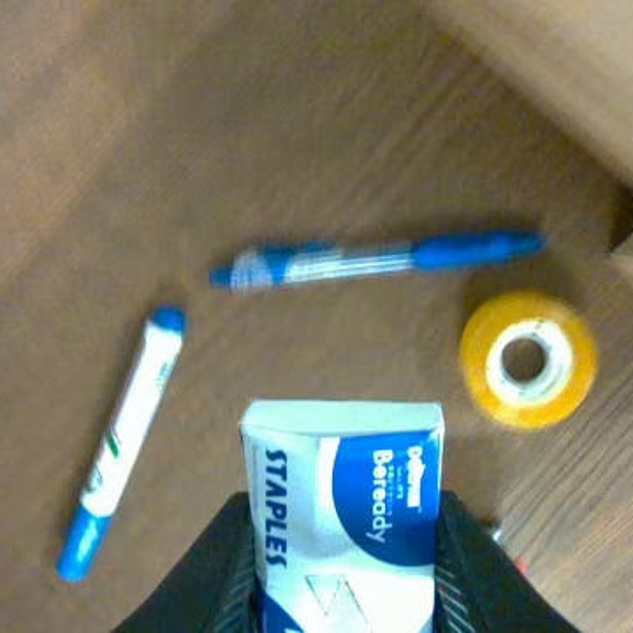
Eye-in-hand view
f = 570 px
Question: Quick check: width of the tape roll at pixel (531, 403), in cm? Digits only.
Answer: 5.6

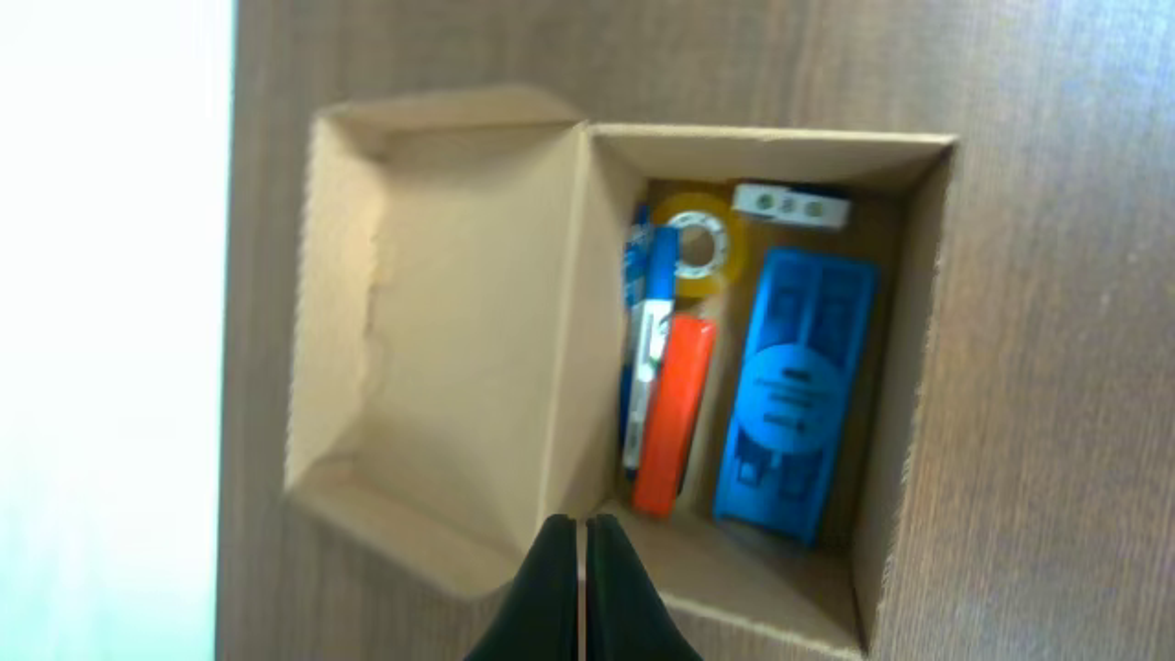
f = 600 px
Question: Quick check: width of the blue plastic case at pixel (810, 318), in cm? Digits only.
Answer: 4.9

